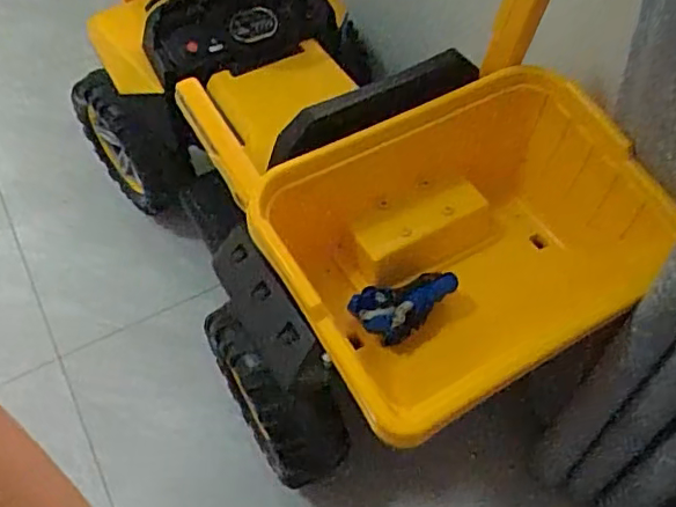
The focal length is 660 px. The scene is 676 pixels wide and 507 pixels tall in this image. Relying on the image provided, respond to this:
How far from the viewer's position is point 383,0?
1.13m

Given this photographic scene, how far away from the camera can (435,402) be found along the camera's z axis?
0.58m

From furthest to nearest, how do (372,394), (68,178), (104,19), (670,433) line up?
(68,178)
(104,19)
(670,433)
(372,394)

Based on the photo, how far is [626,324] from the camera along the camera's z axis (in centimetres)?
67.9

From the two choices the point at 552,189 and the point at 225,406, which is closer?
the point at 552,189

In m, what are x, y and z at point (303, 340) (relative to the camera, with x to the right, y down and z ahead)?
(-0.041, 0.106, 0.796)

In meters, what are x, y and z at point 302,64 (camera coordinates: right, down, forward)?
(-0.055, -0.293, 1.016)

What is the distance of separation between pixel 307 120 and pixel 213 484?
2.139 feet

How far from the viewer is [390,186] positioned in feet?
2.61

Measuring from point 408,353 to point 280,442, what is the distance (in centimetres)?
23.3

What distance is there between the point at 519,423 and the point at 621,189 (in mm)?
342

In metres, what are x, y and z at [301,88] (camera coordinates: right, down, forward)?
(-0.057, -0.259, 1.031)

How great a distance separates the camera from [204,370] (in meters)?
1.14

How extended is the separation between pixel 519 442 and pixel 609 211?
34.3 cm

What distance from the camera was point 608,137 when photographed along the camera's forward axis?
0.76 meters

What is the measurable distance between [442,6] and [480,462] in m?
0.79

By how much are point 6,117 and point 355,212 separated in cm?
121.4

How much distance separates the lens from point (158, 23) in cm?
104.6

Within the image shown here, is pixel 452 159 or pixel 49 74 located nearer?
pixel 452 159

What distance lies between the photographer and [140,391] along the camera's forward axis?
115.2 centimetres

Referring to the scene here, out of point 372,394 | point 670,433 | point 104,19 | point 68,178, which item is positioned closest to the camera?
point 372,394

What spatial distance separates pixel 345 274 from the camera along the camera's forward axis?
83.8cm
